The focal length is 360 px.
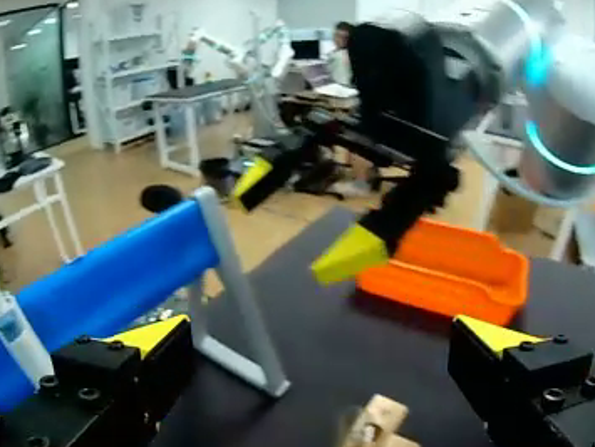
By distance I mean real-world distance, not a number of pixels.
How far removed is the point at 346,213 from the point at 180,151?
11.438ft

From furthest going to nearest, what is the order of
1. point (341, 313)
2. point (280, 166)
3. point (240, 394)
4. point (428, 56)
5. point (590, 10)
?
point (590, 10) → point (341, 313) → point (240, 394) → point (280, 166) → point (428, 56)

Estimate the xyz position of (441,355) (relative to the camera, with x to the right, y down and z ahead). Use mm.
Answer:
(205, 197, 463)

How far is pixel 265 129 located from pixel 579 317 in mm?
2875

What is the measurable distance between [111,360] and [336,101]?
97.19 inches

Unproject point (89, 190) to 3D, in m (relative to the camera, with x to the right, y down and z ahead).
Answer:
(-2.026, -0.280, 3.034)

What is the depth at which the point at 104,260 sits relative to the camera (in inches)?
10.00

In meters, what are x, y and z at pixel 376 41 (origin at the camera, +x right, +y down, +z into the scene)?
(0.048, -0.111, 0.193)

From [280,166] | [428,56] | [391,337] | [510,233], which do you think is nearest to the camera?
[428,56]

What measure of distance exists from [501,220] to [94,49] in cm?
485.5

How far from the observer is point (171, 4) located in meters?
4.17

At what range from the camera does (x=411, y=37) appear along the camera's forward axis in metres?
0.18

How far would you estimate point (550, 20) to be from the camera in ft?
0.77

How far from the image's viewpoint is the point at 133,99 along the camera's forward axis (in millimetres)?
4068

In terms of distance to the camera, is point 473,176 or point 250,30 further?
point 250,30

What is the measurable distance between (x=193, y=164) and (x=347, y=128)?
3.05 metres

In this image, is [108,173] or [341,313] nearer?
[341,313]

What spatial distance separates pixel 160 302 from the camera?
0.29m

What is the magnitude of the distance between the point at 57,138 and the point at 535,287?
6158 mm

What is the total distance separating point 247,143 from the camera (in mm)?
2889

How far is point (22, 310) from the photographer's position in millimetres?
196

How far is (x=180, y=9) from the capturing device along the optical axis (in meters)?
4.32

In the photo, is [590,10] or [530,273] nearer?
[530,273]
